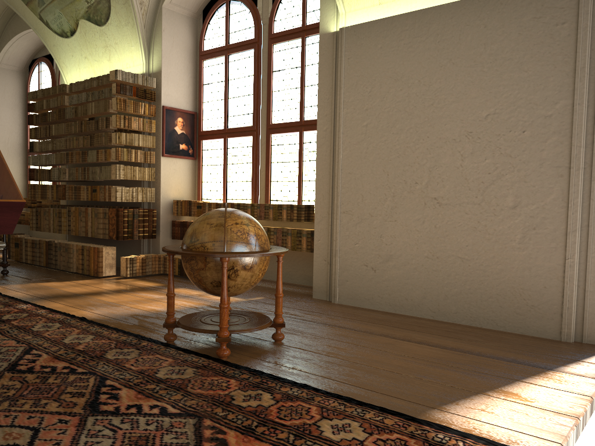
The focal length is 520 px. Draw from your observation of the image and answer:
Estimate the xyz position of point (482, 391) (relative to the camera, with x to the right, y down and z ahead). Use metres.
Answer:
(1.47, 1.25, 4.09)

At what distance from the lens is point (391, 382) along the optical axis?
4.22 meters

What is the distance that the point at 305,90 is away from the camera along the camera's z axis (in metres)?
9.05

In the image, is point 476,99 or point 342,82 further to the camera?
point 342,82

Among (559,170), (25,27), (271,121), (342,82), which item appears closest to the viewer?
(559,170)

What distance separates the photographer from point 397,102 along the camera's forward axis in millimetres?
6872

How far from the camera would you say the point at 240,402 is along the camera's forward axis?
3.68 metres

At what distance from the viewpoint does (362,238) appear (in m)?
7.28

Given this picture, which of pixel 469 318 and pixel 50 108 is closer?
pixel 469 318

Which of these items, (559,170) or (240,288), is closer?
(240,288)

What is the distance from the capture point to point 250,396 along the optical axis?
3.79 metres

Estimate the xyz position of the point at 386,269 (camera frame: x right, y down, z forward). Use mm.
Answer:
(1214, 492, 7056)

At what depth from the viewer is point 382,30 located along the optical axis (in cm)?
698

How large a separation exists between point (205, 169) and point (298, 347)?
6349mm

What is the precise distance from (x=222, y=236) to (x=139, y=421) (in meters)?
1.98

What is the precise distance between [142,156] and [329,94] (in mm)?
4152

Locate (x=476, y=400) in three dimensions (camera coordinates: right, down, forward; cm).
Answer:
(134, 126, 387)

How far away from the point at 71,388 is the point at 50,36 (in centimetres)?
1049

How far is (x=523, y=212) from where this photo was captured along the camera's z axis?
592 centimetres

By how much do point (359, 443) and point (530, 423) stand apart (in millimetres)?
1275

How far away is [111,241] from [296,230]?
4.93m

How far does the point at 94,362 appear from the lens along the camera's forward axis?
4.49 metres

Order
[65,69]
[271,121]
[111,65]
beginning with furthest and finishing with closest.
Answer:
[65,69] > [111,65] > [271,121]
